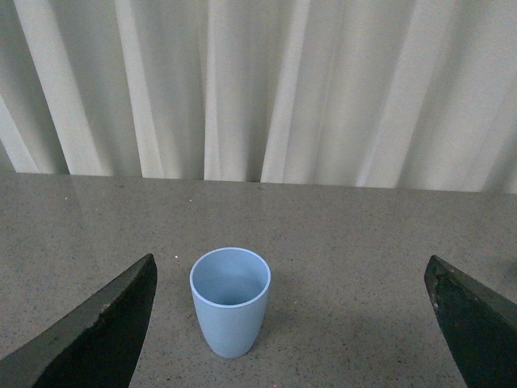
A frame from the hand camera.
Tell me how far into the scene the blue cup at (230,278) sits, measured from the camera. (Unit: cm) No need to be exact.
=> Roughly 37cm
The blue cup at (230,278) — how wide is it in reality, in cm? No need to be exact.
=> Roughly 7cm
